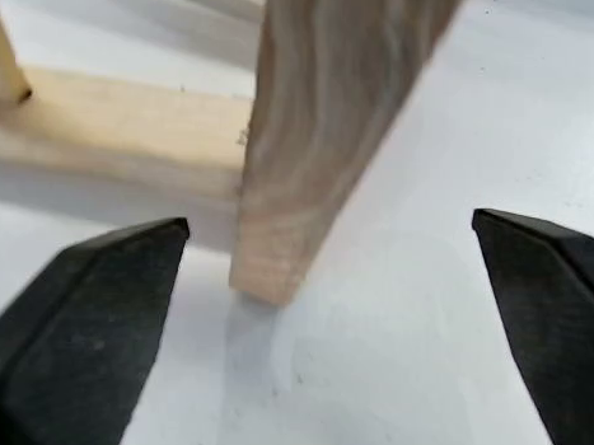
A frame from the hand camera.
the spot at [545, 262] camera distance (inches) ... 2.8
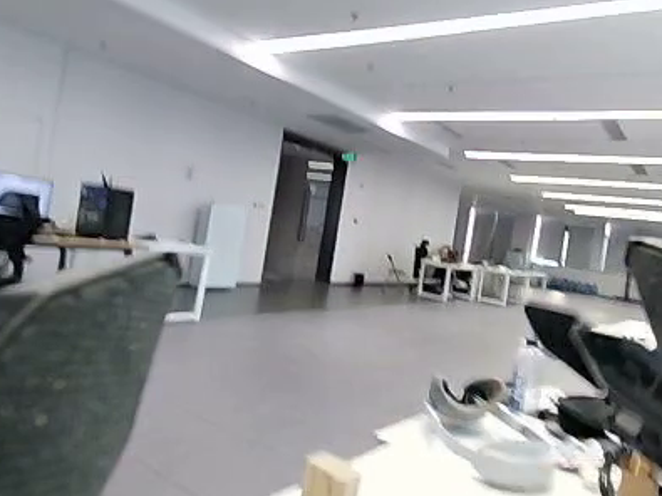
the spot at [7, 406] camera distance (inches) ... 2.3
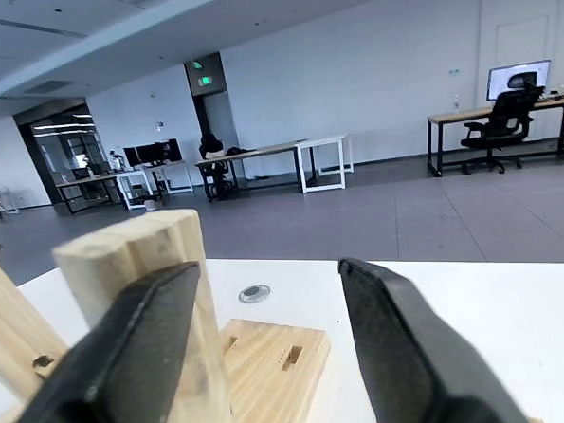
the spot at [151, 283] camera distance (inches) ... 2.8
